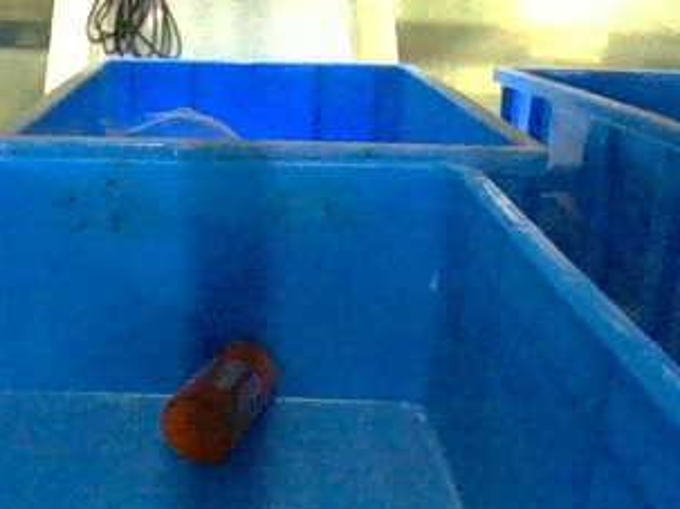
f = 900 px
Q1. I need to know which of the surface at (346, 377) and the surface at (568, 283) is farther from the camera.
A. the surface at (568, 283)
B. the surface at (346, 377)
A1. B.

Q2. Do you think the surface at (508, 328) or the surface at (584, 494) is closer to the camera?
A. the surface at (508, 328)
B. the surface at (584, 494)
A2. B.

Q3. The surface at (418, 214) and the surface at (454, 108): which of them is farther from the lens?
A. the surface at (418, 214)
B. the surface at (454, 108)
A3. B.

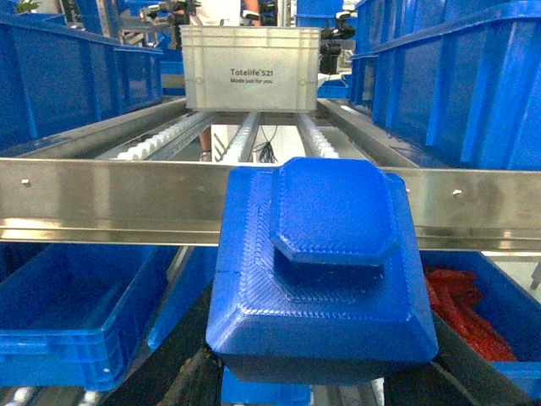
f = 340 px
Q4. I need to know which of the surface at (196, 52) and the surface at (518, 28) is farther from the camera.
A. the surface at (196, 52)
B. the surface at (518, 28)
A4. A.

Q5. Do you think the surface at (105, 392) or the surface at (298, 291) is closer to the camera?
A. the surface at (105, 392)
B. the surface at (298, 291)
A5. B.

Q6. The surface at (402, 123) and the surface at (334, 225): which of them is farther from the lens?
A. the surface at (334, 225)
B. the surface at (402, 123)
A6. B.

